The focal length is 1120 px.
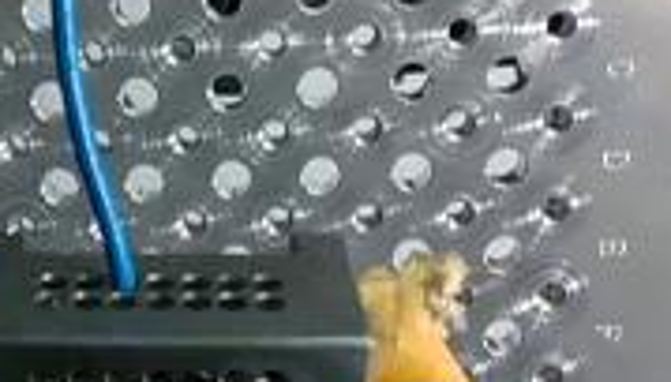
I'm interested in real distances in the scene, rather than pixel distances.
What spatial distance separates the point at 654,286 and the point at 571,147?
3.8cm

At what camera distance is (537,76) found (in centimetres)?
25.4

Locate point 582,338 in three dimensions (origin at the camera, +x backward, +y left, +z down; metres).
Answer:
(-0.270, -0.056, 0.034)

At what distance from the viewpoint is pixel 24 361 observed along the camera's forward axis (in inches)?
4.26

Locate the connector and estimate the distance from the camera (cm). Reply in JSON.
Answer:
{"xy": [148, 323], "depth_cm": 11.2}

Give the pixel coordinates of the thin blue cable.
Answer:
[69,54]

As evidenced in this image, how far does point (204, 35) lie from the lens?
0.248 metres

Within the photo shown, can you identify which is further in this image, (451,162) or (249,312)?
(451,162)

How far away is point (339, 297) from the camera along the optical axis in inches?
4.68

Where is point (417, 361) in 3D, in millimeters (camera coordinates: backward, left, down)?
(-121, -9, 18)

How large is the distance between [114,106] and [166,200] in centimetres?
2.5

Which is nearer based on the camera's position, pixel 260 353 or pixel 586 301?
pixel 260 353

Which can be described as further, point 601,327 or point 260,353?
point 601,327

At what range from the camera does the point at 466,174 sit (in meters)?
0.258

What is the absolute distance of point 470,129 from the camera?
257mm

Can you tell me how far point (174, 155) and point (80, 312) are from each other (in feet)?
0.471

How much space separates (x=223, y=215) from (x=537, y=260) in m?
0.072

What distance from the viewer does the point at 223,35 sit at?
24.8 centimetres

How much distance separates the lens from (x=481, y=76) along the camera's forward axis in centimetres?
25.3
